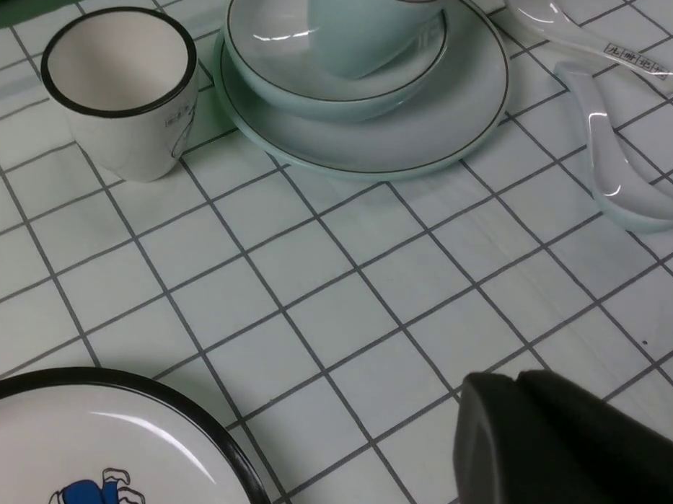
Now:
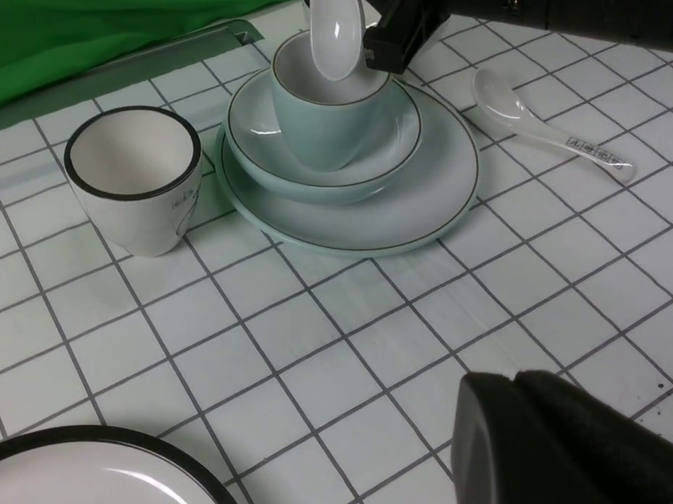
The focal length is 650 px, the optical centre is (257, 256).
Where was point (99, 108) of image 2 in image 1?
[82, 11]
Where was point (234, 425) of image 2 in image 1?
[238, 365]
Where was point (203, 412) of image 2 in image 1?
[204, 351]
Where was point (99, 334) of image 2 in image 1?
[90, 267]
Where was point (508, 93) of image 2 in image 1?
out of view
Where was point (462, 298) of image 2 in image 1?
[486, 224]
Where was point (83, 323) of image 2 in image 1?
[71, 255]
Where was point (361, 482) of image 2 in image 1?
[374, 424]
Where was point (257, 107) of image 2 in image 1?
[261, 8]
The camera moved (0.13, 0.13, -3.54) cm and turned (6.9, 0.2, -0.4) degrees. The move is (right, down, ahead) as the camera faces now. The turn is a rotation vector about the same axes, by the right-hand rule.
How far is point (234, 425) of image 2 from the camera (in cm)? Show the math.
Same point in image 1: (238, 365)
Lens distortion: small
Without the rotation = (238, 365) rotated by (-6.9, -0.2, 0.4) degrees = (234, 447)
Shift in y = 447 − 425 = 22 px
Pixels from centre = 447 − 256 = 191 px
Depth = (focal length × move down − pixels from centre × move ahead) / shift = (650 × 0.13 − 191 × (-3.54)) / 22 = (84.5 − (-676.14)) / 22 = 760.64 / 22 = 34.6 cm
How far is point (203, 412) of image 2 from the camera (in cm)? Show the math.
Same point in image 1: (204, 351)
Lens distortion: small
Without the rotation = (204, 351) rotated by (-6.9, -0.2, 0.4) degrees = (199, 432)
Shift in y = 432 − 412 = 20 px
Pixels from centre = 432 − 256 = 176 px
Depth = (focal length × move down − pixels from centre × move ahead) / shift = (650 × 0.13 − 176 × (-3.54)) / 20 = (84.5 − (-623.04)) / 20 = 707.54 / 20 = 35.4 cm
